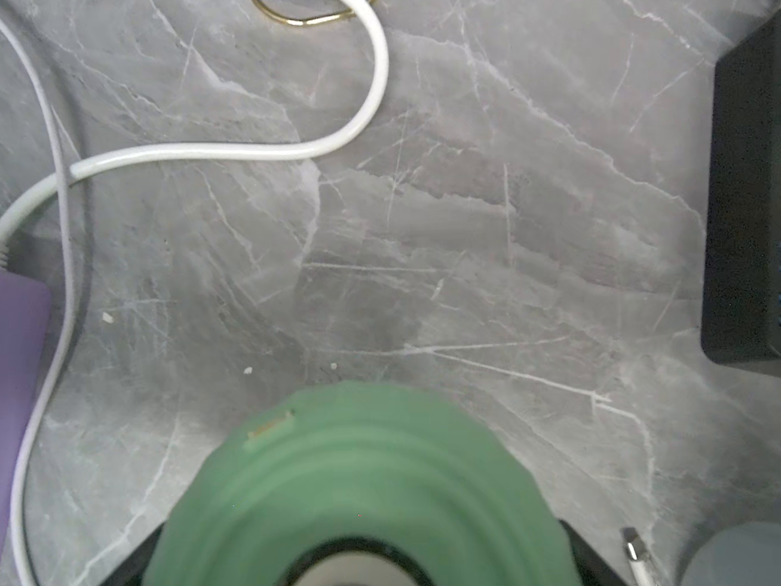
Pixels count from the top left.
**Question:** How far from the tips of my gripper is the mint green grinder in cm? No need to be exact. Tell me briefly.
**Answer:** The separation between the fingertips and the mint green grinder measures 4 cm.

